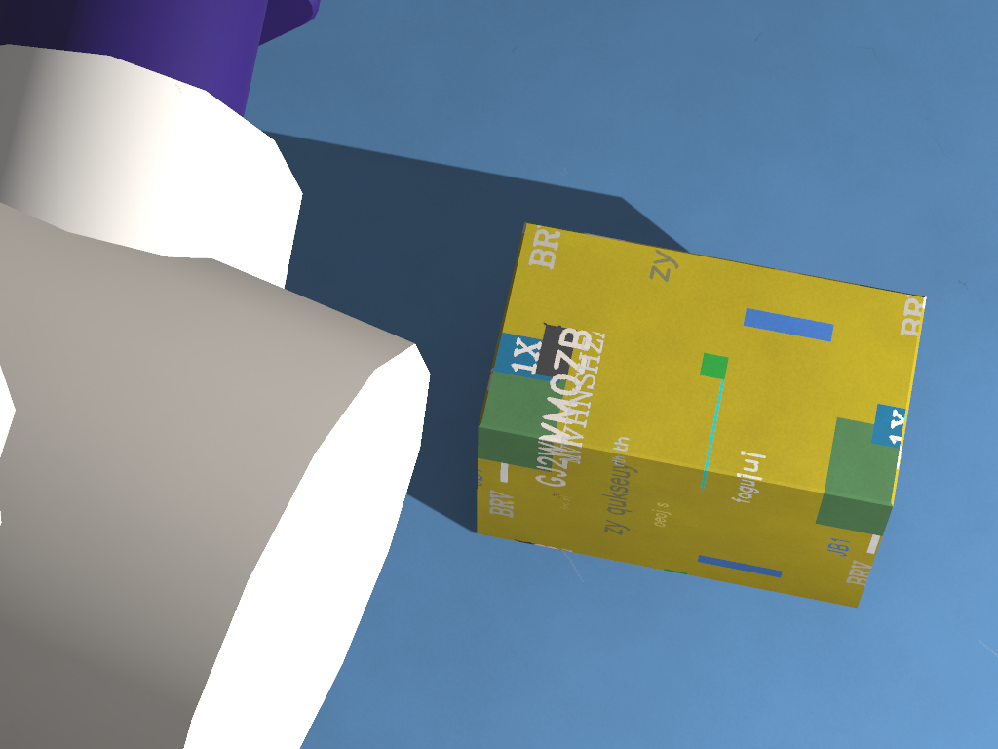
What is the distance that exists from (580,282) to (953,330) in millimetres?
148

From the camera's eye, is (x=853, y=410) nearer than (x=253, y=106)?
Yes

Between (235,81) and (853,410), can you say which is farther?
(853,410)

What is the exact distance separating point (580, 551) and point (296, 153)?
0.165 m

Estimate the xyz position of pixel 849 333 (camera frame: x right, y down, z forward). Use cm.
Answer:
(9.9, -1.2, 82.4)

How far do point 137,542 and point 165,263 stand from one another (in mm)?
61

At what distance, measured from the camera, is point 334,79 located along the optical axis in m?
0.952

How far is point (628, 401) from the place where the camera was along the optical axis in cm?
81.4

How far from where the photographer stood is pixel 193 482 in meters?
0.468

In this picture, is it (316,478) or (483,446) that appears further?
(483,446)

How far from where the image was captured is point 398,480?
21.46 inches

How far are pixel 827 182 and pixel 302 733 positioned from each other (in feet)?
1.406

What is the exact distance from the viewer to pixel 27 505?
18.39 inches

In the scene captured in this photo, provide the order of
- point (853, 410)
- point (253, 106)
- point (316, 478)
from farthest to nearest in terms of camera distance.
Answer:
point (253, 106) > point (853, 410) > point (316, 478)

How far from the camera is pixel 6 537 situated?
0.468 m

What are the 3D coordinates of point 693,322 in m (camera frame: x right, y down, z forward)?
(0.055, -0.015, 0.825)

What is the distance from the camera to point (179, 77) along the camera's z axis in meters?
0.540

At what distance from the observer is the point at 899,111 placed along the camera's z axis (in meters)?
0.949

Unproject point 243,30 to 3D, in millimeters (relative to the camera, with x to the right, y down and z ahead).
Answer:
(-49, -66, 559)

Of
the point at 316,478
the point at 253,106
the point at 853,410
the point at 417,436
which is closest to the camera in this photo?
the point at 316,478

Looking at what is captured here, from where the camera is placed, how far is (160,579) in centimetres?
46.3

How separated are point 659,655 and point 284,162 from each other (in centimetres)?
36.1

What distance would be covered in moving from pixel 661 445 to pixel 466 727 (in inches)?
4.43
